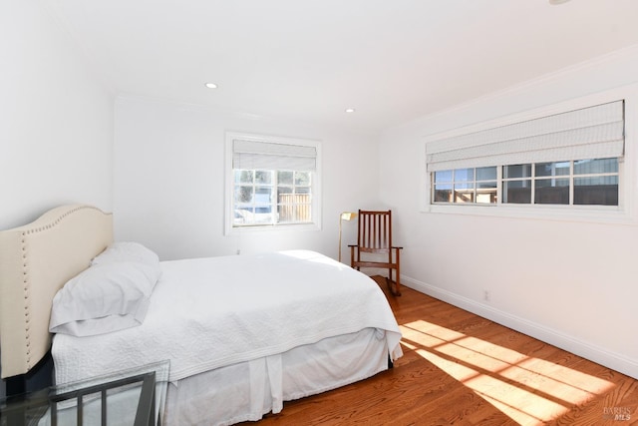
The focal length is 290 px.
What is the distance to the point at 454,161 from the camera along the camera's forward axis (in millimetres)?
3580

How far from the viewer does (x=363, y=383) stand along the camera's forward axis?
2.09 metres

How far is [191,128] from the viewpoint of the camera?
3.55 metres

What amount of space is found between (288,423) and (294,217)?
2.90 m

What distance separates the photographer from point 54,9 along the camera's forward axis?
1.74m

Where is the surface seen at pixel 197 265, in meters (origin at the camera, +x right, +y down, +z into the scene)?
(-1.15, 0.50, 2.72)

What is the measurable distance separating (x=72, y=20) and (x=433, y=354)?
3.63 metres

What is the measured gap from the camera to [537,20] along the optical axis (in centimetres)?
183

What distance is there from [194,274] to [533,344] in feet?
10.2

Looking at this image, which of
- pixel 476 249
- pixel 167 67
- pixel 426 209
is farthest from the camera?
pixel 426 209

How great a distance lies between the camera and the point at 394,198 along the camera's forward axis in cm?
453

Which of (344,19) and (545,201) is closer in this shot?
(344,19)

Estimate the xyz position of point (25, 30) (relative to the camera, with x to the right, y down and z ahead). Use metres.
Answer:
(-1.53, -0.95, 1.50)

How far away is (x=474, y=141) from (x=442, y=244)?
4.36ft

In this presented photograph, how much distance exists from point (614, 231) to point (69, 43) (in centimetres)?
433

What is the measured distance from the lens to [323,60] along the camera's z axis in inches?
92.8

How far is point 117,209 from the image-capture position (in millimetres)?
3240

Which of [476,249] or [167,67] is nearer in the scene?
[167,67]

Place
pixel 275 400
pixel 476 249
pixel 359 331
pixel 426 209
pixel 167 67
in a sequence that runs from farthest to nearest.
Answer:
pixel 426 209 → pixel 476 249 → pixel 167 67 → pixel 359 331 → pixel 275 400

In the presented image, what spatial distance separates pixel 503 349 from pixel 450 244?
4.45 ft

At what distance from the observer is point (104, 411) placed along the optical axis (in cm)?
100

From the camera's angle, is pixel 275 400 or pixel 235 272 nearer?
pixel 275 400

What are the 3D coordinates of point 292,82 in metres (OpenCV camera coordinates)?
(-0.26, -1.27, 2.80)
